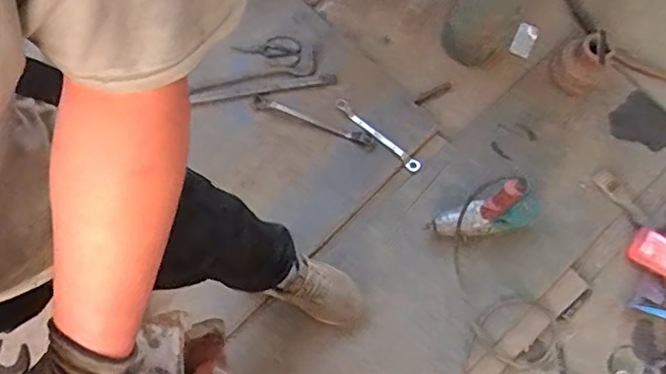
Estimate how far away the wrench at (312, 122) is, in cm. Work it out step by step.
Edge pixels: (254, 101), (373, 142)
True span across the line of sight: about 31.9 cm
Span in pixels = sqrt((373 - 254)^2 + (142 - 101)^2) = 126 px
Focal length: about 570 px
Depth = focal length * true span / span in pixels = 570 * 31.9 / 126 = 144.3 cm
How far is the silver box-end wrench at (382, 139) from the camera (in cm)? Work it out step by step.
Edge pixels: (336, 103), (419, 170)
True span across the line of sight: about 27.0 cm
Span in pixels = sqrt((419 - 336)^2 + (170 - 103)^2) = 107 px
Depth = focal length * true span / span in pixels = 570 * 27.0 / 107 = 143.8 cm
